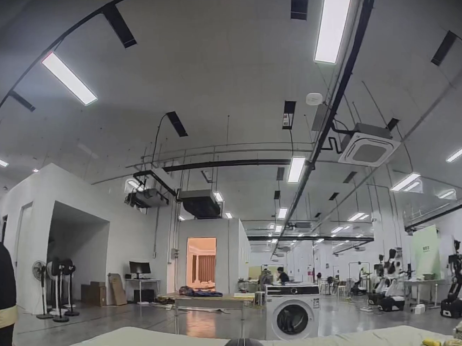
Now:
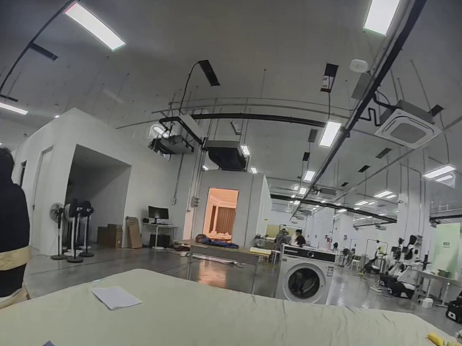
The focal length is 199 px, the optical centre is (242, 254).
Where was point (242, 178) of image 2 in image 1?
[218, 225]
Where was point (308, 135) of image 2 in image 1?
[276, 174]
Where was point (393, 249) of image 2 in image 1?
[375, 266]
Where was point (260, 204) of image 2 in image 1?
[239, 248]
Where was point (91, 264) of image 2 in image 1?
[77, 323]
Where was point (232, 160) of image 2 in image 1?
[207, 208]
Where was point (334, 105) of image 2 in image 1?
[297, 140]
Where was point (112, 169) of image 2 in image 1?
[91, 225]
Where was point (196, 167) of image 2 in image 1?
[173, 219]
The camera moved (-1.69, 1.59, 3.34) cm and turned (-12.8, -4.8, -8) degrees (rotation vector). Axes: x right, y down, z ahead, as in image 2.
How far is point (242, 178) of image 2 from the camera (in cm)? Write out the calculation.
Match in image 1: (218, 225)
Lens distortion: small
Corrected for the turn = (218, 225) rotated by (12.8, 4.8, 8) degrees = (242, 176)
Shift in y = 176 − 178 = -2 px, too small to triangulate
Depth ≈ 690.1 cm
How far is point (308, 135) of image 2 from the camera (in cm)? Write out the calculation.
Match in image 1: (276, 174)
Lens distortion: too large to triangulate
Depth ≈ 685.4 cm
